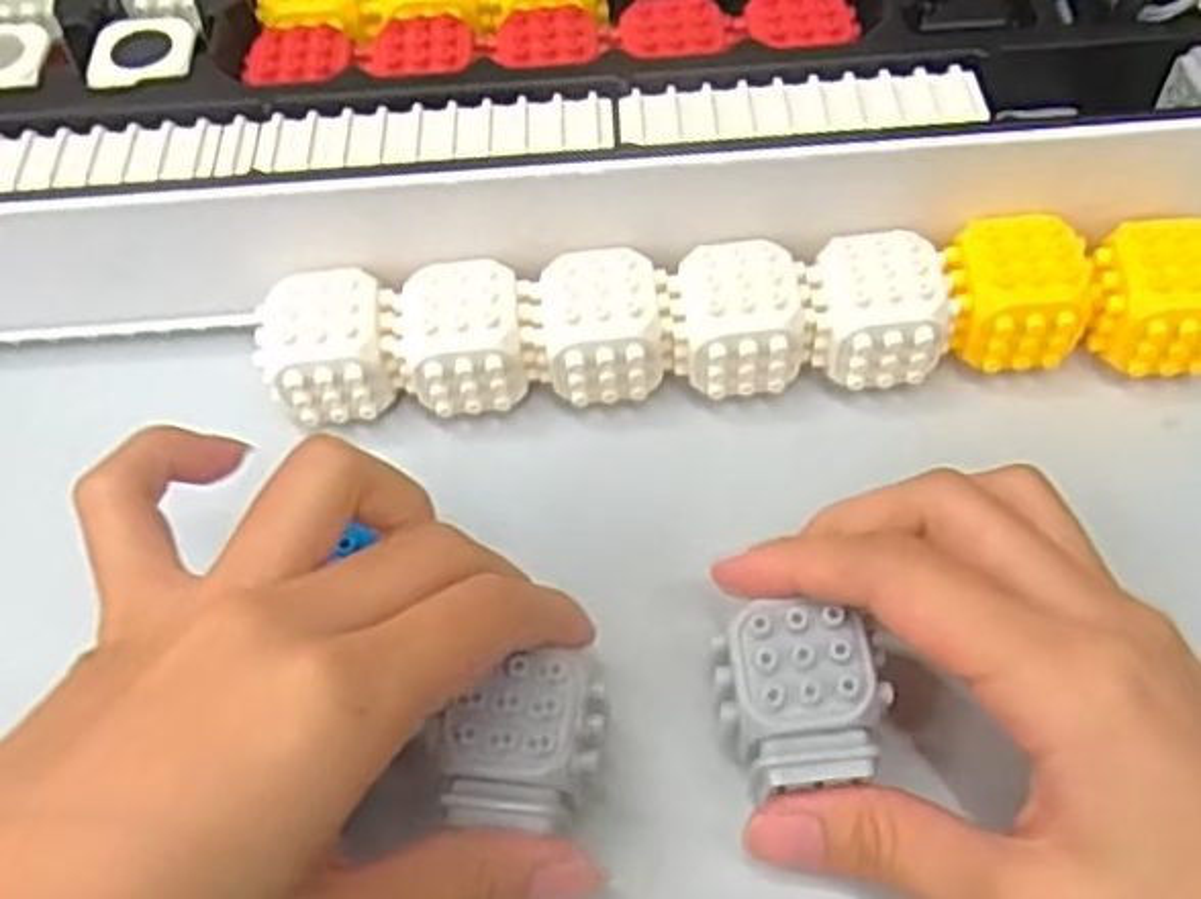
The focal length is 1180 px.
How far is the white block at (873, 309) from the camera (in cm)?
32.2
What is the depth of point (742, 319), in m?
0.306
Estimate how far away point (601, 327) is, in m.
0.309
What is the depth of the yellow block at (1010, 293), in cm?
32.2
